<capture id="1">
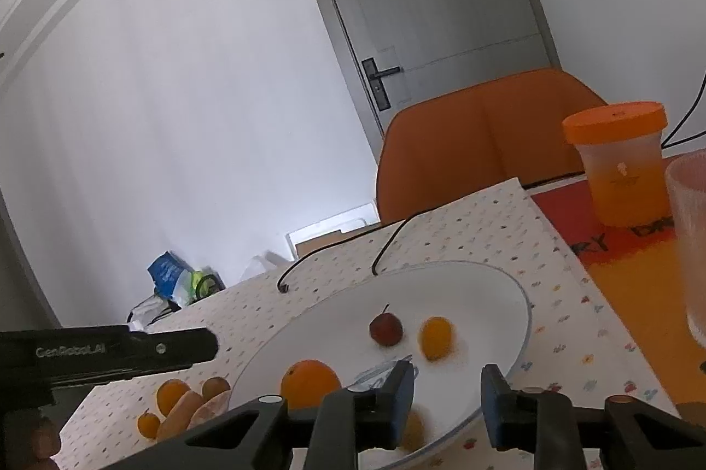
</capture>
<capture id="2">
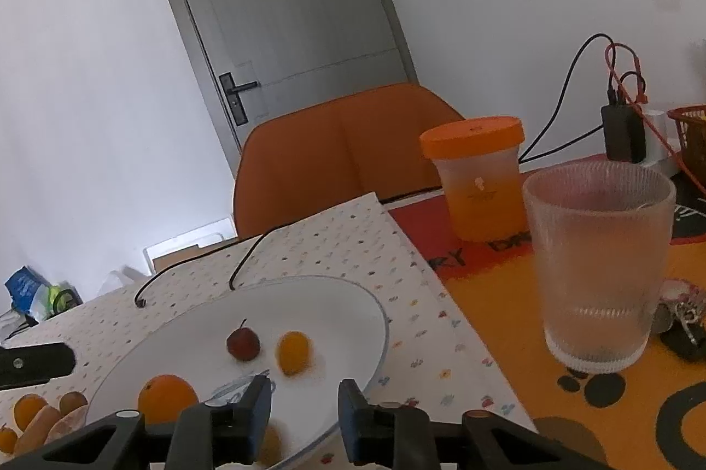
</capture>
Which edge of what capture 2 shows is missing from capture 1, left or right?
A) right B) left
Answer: A) right
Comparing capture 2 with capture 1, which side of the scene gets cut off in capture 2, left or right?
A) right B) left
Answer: B) left
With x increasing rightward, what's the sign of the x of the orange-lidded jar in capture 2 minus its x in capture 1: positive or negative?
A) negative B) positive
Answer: A) negative
